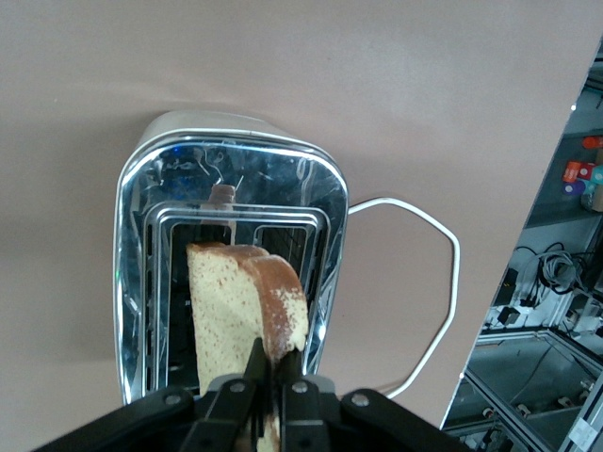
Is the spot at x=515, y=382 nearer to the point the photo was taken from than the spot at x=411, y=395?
no
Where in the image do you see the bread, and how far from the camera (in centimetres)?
x=240, y=315, 17 cm
